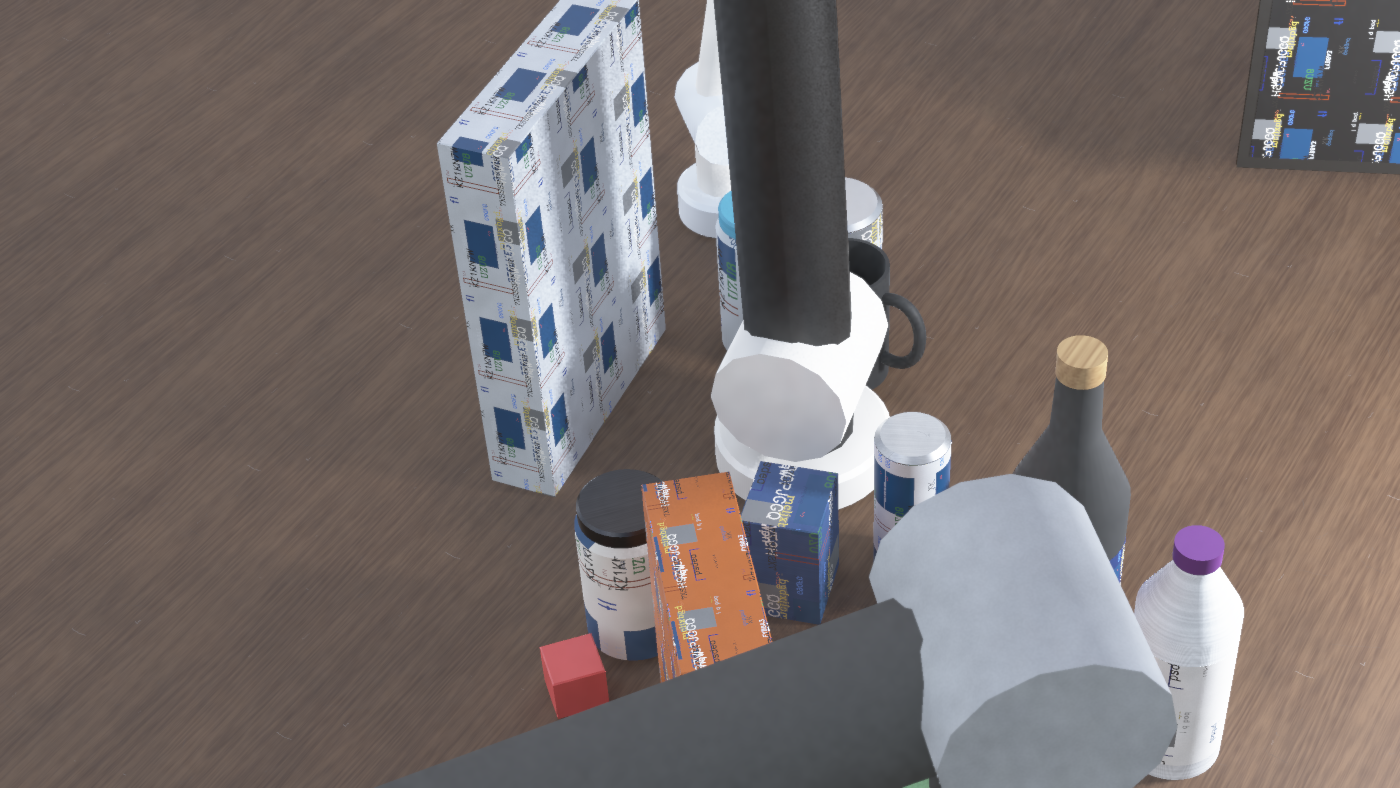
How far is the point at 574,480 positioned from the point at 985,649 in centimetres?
100.9

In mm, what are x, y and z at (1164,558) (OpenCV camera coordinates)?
(339, 120, 1539)

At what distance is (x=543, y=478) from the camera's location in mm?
1608

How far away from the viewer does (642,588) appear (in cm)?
143.7

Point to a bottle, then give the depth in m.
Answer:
[1193,645], 1.303 m

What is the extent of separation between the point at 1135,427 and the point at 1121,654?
1.031m

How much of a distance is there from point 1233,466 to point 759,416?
369 mm

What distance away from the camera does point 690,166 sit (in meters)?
1.871

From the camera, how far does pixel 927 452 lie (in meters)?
1.441

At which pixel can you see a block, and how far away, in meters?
[574, 675], 1.437 meters

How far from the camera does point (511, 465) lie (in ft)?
5.294

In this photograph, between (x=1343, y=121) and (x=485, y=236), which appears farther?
(x=1343, y=121)

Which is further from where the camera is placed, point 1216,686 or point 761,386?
point 761,386

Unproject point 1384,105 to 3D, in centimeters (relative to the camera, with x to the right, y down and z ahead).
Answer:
(53.8, -22.7, 165.9)

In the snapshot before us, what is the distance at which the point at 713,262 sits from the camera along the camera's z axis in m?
1.822

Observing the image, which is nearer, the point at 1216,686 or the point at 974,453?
the point at 1216,686

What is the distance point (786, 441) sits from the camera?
1.552m

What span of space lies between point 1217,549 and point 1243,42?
88.8 centimetres

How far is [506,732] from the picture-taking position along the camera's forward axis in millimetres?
1451
